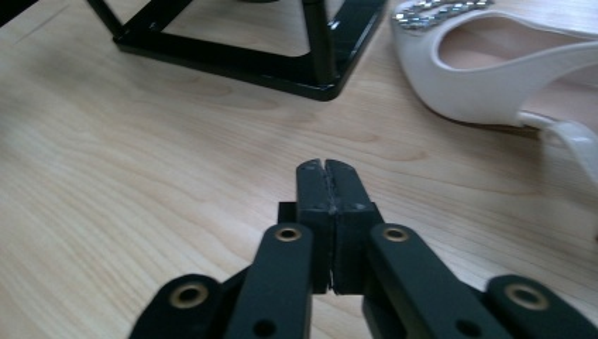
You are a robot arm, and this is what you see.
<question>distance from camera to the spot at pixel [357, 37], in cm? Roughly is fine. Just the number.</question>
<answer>25</answer>
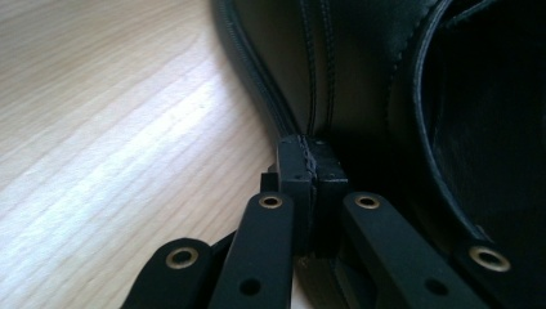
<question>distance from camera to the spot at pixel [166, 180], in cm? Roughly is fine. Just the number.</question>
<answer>12</answer>
